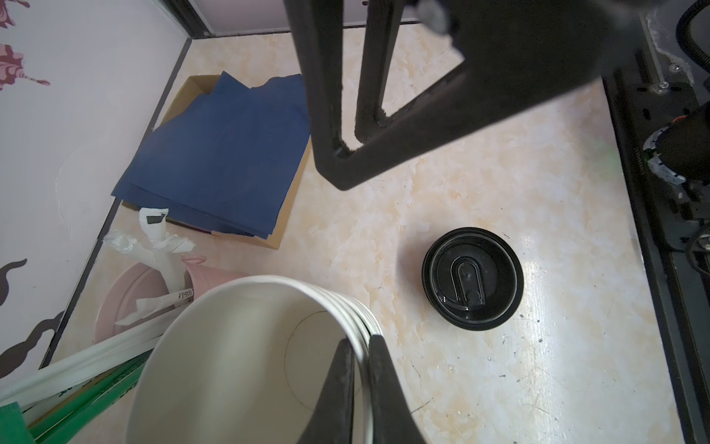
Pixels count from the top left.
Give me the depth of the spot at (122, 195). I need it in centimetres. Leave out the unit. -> 31.8
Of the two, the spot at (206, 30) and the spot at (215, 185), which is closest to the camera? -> spot at (215, 185)
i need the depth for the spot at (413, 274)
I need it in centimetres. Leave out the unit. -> 29.5
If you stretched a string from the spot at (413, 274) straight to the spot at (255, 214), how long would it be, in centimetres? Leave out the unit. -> 19.3
